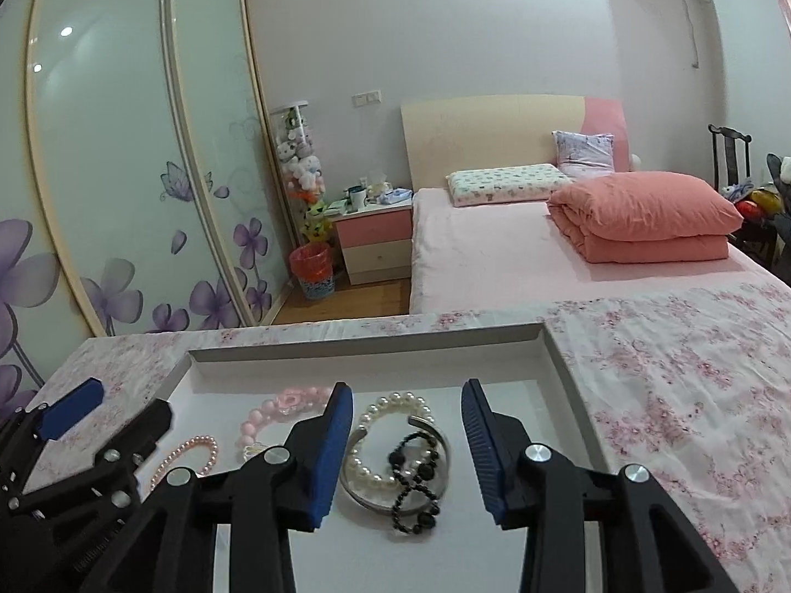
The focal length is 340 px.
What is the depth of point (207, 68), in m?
1.20
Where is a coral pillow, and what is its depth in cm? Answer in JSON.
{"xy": [635, 204], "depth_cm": 86.9}
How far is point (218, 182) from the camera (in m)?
1.40
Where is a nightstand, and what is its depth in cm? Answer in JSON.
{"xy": [375, 234], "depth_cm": 188.6}
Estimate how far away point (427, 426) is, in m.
0.20
